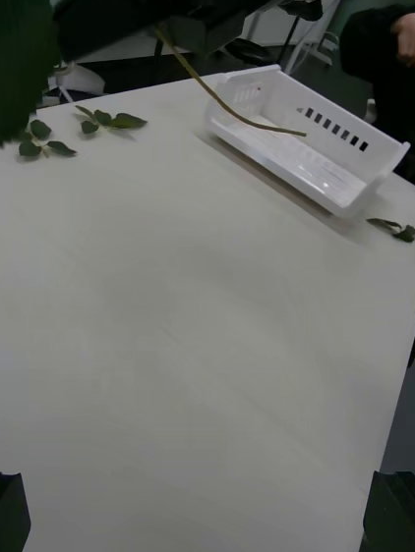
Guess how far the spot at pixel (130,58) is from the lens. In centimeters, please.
291.1 cm

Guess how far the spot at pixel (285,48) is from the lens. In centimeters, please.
312.3 cm

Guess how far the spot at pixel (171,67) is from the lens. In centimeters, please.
315.1 cm

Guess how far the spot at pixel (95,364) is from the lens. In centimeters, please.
38.6 cm

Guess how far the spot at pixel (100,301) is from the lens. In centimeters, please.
44.2 cm

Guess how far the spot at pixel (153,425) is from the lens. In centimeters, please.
36.3 cm

